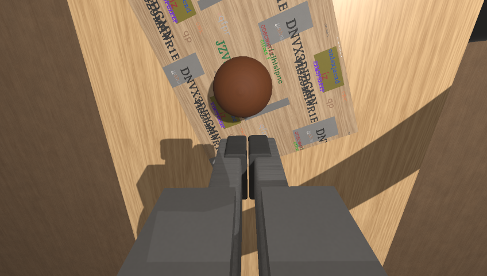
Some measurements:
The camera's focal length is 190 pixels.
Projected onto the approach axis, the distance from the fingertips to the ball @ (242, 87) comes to 11.0 cm.
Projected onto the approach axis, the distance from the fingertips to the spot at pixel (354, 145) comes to 16.4 cm.
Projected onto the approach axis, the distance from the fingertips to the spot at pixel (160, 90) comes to 18.8 cm.
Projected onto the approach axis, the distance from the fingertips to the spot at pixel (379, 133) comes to 16.5 cm.
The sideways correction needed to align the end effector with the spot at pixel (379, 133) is 19.8 cm to the right.
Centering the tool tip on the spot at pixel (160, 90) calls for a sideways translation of 12.5 cm to the left.
